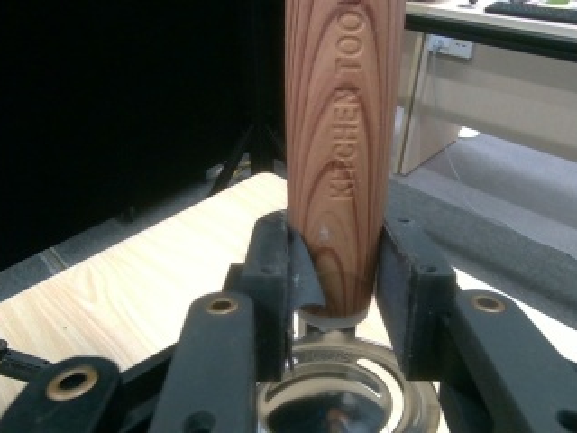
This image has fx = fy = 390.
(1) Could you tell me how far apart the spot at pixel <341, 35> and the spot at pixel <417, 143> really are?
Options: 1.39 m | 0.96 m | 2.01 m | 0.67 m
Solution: 2.01 m
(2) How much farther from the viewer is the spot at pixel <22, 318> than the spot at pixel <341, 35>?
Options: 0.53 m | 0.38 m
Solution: 0.38 m
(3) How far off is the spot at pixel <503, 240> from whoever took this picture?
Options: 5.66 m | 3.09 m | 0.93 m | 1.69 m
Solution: 1.69 m
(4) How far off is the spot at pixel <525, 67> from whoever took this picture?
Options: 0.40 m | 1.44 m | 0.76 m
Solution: 1.44 m
